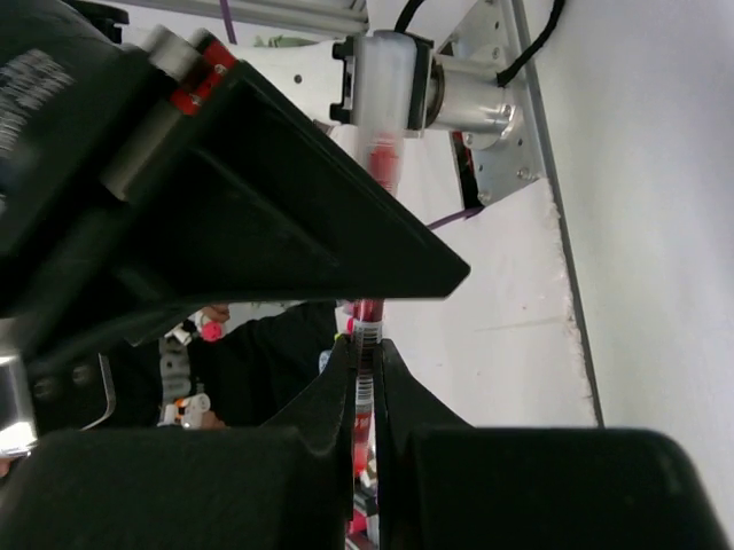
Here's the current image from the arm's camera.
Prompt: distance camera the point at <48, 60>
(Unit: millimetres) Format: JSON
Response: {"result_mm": 116}

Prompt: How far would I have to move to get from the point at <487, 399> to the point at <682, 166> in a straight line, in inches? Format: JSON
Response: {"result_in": 11.7}

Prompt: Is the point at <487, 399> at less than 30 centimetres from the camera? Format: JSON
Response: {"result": false}

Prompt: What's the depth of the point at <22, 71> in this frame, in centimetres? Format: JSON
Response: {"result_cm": 11.4}

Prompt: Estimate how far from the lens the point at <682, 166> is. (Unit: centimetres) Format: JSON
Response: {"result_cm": 29.6}

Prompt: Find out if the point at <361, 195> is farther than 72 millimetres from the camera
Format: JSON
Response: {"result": true}

